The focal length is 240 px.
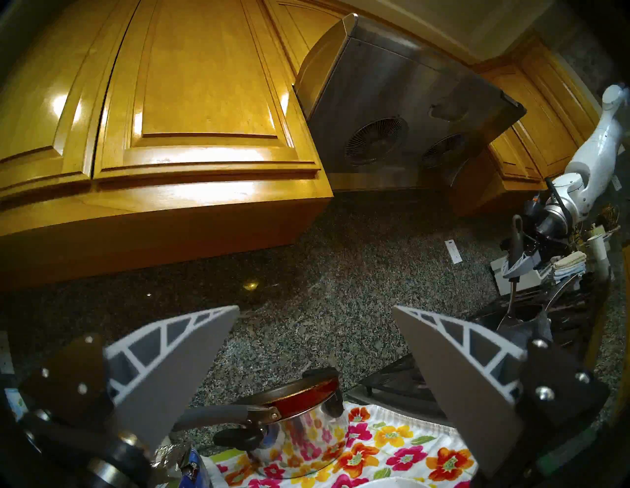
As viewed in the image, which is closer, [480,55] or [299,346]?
[299,346]

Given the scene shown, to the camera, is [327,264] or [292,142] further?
[327,264]

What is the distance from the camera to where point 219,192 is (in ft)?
1.36

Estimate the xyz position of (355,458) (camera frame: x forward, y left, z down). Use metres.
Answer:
(0.316, -0.063, 0.325)

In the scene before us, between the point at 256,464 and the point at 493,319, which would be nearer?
the point at 256,464

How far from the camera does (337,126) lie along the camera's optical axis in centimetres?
61.4

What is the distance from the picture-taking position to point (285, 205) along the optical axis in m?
0.49

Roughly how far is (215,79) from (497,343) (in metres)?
0.63

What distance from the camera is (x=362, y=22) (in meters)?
0.38

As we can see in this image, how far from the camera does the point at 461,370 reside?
0.214 feet

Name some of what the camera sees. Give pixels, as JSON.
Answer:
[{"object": "black spoon", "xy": [511, 296]}]

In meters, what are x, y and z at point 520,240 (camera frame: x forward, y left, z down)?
(0.382, -0.372, -0.008)

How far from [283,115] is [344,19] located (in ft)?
0.75

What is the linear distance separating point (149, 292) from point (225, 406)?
0.42 m

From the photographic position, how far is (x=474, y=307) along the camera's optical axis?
99.1cm

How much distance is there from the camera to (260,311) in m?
0.64

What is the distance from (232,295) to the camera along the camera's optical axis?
2.045 feet

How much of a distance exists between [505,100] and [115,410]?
1096 millimetres
